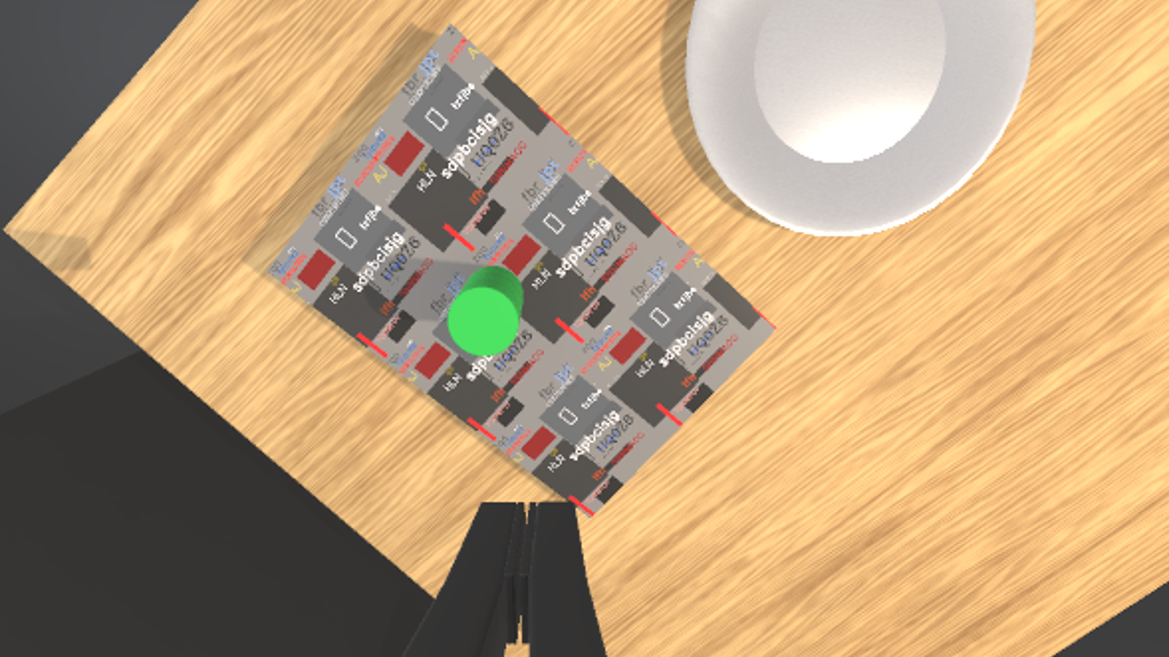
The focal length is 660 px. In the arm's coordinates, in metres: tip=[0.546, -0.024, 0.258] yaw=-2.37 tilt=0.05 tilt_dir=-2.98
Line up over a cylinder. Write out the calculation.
Cylinder: pixel (487, 312)
Spot straight below the gripper: (539, 298)
Offset right in the picture ≈ -0.023 m
Offset up in the picture ≈ 0.007 m, after correcting for the viewing angle (in raw pixels, the point is below the landing spot)
Picture right, in the arm's axes = (cos(yaw), sin(yaw)) = (cos(-2.37), sin(-2.37)) = (-0.717, -0.697)
Picture up, in the arm's axes = (-sin(yaw), cos(yaw)) = (0.697, -0.717)
Move = offset right × picture right + offset up × picture up = -0.023 × (-0.717, -0.697) + 0.007 × (0.697, -0.717) = (0.021, 0.011) m
New position = tip + move = (0.546, -0.024) + (0.021, 0.011) = (0.567, -0.013) m
Distance to move = √(0.021² + 0.011²) = 0.024 m
Lined up before the move (within 0.02 m)? 0.024 ≥ 0.02, so no
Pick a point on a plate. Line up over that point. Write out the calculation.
Plate: pixel (858, 58)
Spot straight below the gripper: (539, 298)
Offset right in the picture ≈ 0.174 m
Offset up in the picture ≈ 0.123 m
Picture right, in the arm's axes = (cos(yaw), sin(yaw)) = (cos(-2.37), sin(-2.37)) = (-0.717, -0.697)
Picture up, in the arm's axes = (-sin(yaw), cos(yaw)) = (0.697, -0.717)
Move = offset right × picture right + offset up × picture up = 0.174 × (-0.717, -0.697) + 0.123 × (0.697, -0.717) = (-0.039, -0.209) m
New position = tip + move = (0.546, -0.024) + (-0.039, -0.209) = (0.507, -0.233) m
Distance to move = √((-0.039)² + (-0.209)²) = 0.213 m
Lined up before the move (within 0.02 m)? 0.213 ≥ 0.02, so no
